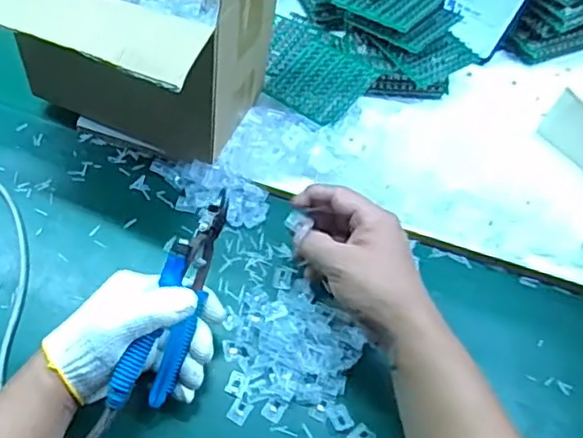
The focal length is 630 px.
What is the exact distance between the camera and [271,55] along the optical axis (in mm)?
699

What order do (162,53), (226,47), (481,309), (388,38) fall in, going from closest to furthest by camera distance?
(162,53) → (226,47) → (481,309) → (388,38)

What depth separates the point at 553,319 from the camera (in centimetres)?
61.3

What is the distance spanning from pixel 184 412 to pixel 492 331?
27.7cm

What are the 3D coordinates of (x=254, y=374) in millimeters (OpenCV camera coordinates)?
(-34, 134, 543)

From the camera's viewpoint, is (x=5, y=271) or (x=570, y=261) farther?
(x=570, y=261)

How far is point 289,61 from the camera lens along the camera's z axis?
0.694 meters

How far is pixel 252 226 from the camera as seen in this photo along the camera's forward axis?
24.39 inches

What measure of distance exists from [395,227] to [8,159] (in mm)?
398

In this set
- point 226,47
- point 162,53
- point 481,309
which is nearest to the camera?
point 162,53

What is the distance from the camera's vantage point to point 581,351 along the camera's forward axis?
1.973 feet

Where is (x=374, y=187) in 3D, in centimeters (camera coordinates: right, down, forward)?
(7.3, -2.9, 63.5)

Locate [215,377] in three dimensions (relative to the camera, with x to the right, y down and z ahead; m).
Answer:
(-0.068, 0.139, 0.543)

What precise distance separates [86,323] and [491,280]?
1.223ft

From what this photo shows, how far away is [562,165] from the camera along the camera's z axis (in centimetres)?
70.0

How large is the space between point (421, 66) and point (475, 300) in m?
0.244

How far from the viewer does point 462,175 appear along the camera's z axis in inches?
25.27

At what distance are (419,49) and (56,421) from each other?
1.634ft

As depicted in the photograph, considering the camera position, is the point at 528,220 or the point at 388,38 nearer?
the point at 528,220

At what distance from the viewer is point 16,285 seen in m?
0.558

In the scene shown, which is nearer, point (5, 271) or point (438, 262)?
point (5, 271)

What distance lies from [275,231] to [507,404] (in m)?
0.242

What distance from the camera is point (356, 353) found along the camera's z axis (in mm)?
564
